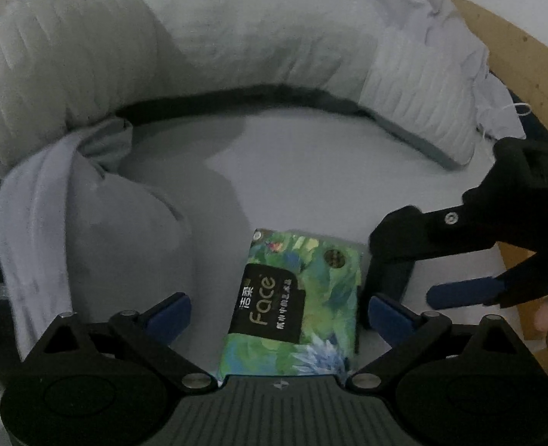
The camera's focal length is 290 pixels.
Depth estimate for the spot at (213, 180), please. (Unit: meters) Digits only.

0.333

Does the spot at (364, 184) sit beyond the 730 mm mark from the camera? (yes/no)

no

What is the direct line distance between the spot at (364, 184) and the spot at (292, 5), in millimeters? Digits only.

268

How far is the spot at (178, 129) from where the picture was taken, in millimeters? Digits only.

378

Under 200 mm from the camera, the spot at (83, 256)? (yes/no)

yes

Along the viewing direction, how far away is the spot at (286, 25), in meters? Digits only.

0.307

